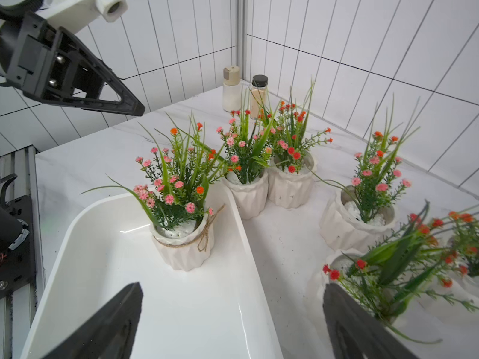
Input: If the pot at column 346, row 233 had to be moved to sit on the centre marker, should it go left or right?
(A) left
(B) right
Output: A
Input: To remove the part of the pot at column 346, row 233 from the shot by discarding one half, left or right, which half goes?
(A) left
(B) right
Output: B
